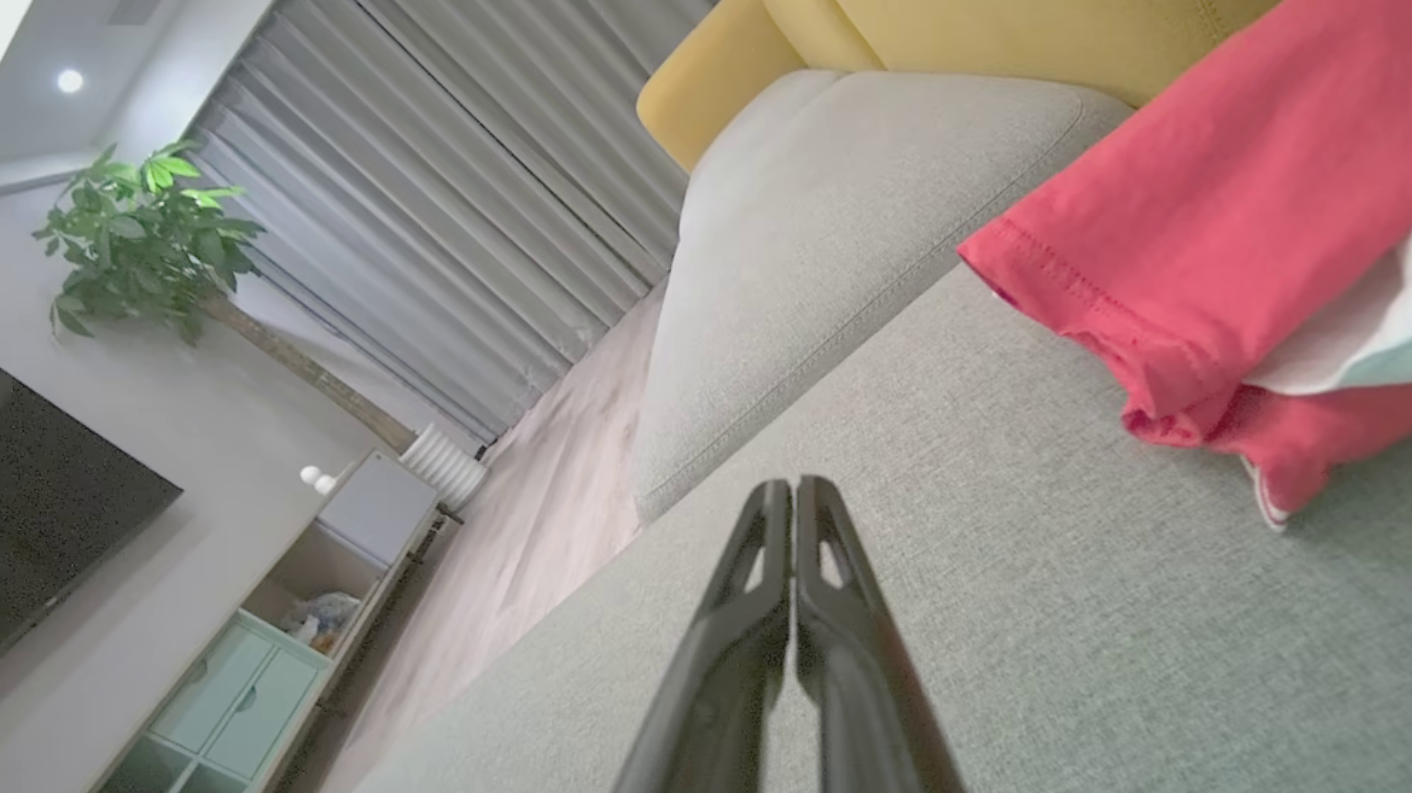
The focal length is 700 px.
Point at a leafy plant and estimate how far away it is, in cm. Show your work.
Position in the image: (147, 232)
Opposite edges: (73, 331), (197, 185)
Size in pixels = √((197 - 73)² + (331 - 185)²) = 192 px
True size ≈ 72.5 cm
Depth = focal length × true size / size in pixels = 700 × 72.5 / 192 = 264.3 cm
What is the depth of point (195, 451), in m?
2.620
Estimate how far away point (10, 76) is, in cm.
241.2
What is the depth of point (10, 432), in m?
2.075
